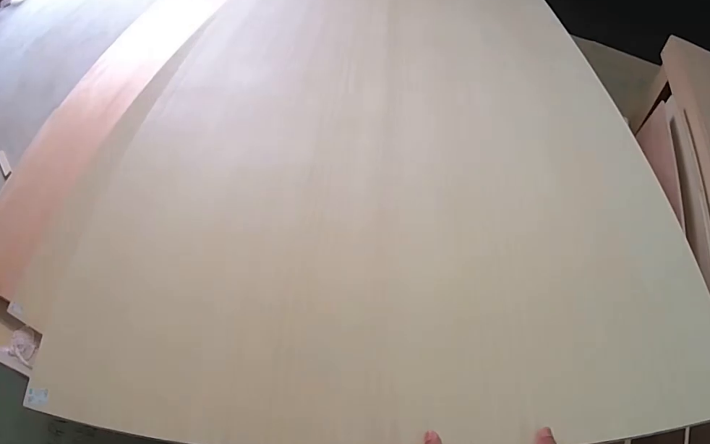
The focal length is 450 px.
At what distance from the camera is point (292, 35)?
3.982 ft

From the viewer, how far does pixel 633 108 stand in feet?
6.001

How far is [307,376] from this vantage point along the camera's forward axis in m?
0.581

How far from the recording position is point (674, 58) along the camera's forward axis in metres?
1.245

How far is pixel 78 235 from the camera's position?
85.1 centimetres

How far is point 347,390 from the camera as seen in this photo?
1.849ft

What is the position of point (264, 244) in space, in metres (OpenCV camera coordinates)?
(-0.149, 0.037, 0.722)

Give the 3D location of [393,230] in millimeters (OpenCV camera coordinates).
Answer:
(62, 14, 721)

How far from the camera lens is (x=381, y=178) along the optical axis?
0.799 meters

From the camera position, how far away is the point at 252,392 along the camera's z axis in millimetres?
569

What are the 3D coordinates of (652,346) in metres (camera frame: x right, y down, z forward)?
(0.445, 0.187, 0.543)

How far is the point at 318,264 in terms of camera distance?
2.272 feet
